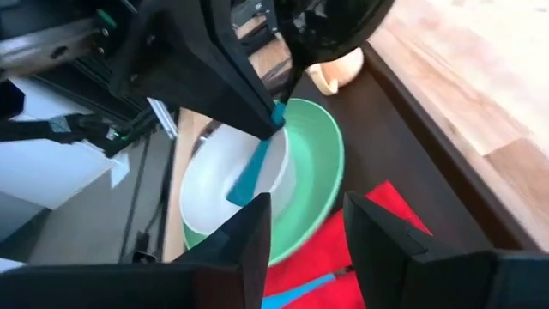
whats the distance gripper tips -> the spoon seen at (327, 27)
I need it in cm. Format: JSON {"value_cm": 6.5}
